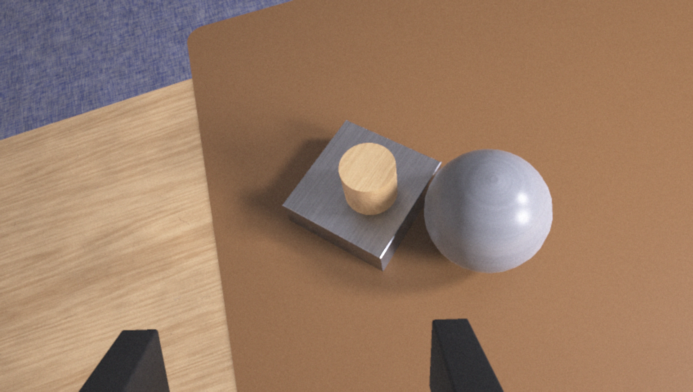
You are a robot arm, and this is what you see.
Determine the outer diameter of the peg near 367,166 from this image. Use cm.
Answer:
3.2 cm
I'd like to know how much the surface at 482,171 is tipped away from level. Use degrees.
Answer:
11°
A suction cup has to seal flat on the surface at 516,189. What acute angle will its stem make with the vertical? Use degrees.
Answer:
22°
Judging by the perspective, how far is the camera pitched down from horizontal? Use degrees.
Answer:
60°
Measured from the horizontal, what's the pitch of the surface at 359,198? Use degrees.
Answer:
90°
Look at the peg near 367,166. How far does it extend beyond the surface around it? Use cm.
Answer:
2.8 cm
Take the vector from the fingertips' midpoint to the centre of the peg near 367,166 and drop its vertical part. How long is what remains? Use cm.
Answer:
12.8 cm
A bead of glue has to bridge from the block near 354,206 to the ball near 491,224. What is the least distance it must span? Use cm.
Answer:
0.7 cm
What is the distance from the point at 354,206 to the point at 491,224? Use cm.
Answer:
8.3 cm
